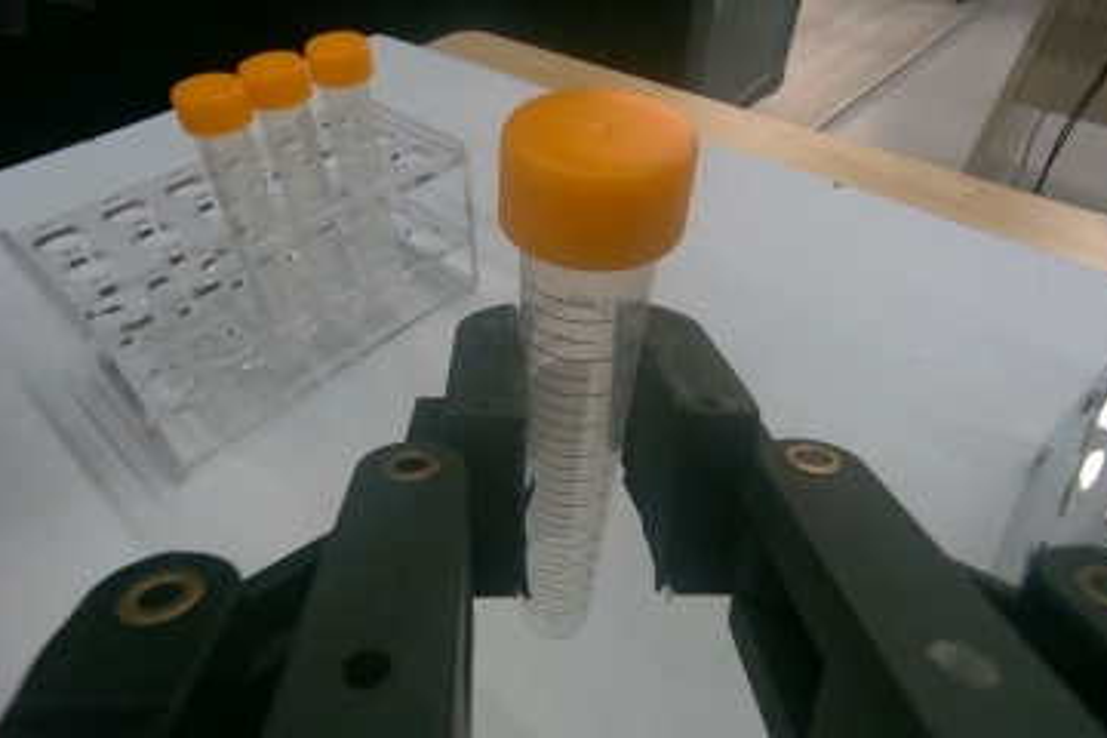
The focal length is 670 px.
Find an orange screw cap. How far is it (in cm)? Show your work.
Location: (275, 69)
Edges: (247, 89), (305, 70)
Size in the image = sqrt((305 - 247)^2 + (89 - 70)^2) = 61 px
True size ≈ 1.8 cm
Distance from the camera = focal length * true size / size in the image = 670 * 1.8 / 61 = 19.8 cm
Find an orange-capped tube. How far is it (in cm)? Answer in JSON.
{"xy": [595, 146], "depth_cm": 6.1}
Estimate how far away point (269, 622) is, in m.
0.07
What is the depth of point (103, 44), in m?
0.62
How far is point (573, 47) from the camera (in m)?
1.41
